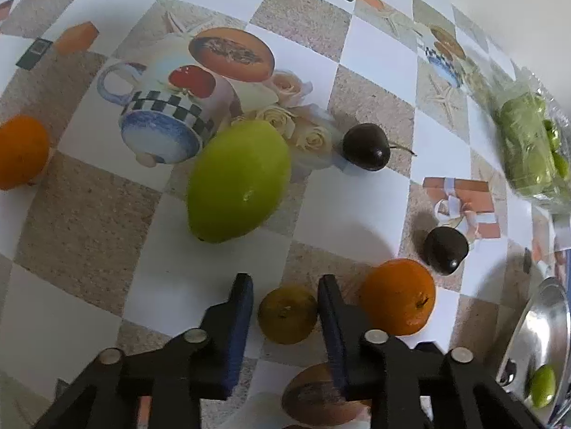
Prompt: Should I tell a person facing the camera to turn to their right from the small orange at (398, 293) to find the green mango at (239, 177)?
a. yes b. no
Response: a

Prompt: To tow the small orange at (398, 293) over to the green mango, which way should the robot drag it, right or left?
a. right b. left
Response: b

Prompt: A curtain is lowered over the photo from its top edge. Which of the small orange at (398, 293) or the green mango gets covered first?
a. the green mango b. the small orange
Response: a

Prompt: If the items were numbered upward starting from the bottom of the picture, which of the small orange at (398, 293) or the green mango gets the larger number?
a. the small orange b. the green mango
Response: b

